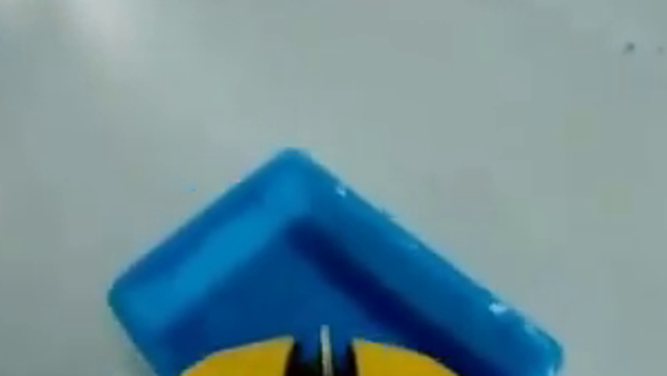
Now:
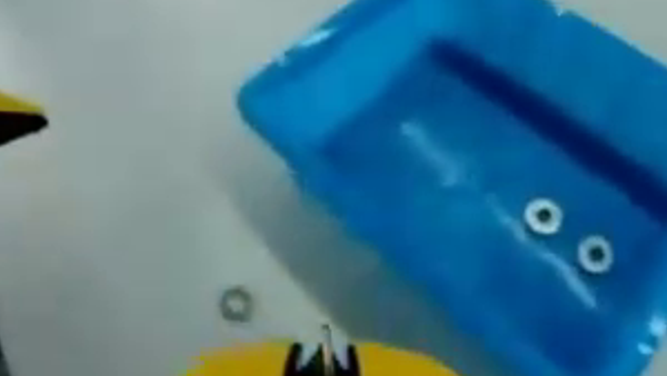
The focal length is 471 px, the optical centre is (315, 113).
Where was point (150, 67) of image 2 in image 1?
[53, 209]
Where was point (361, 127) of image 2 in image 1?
[223, 302]
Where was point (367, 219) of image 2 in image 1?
out of view
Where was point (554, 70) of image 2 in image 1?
[396, 268]
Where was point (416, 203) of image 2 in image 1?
out of view
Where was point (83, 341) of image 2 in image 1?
out of view
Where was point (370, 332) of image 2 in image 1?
out of view
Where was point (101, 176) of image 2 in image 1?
[12, 311]
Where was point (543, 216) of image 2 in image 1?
out of view
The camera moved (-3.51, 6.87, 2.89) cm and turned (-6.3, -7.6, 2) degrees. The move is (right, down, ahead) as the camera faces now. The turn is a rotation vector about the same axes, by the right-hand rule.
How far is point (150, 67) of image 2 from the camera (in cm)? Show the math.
Match in image 1: (53, 209)
Lens distortion: too large to triangulate
Estimated depth: about 28.9 cm
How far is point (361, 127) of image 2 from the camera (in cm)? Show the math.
Match in image 1: (223, 302)
Lens distortion: too large to triangulate
Estimated depth: about 22.1 cm
